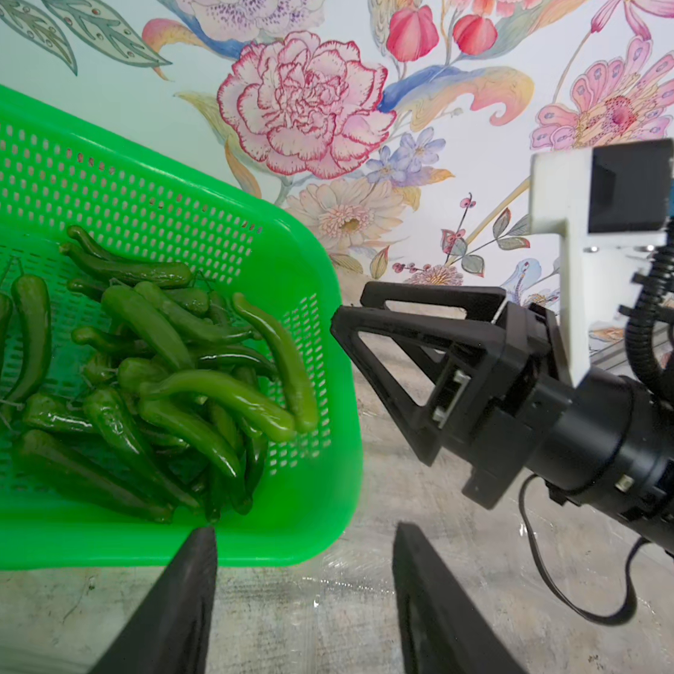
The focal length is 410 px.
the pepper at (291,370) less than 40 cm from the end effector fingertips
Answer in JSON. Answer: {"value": true}
